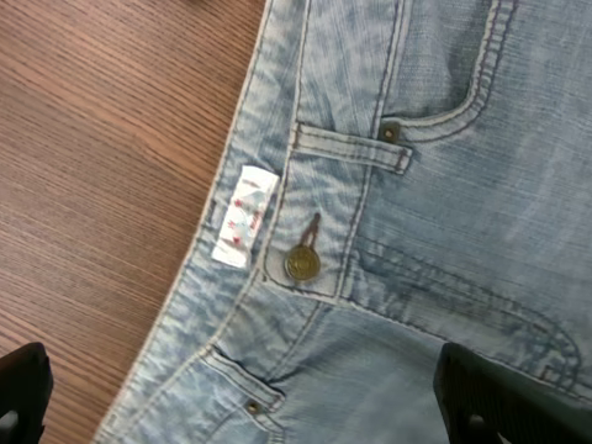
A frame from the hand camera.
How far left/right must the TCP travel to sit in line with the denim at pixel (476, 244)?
11.7 centimetres right
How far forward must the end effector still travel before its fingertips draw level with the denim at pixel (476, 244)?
10.5 centimetres
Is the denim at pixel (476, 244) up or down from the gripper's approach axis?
down
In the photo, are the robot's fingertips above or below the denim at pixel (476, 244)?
below
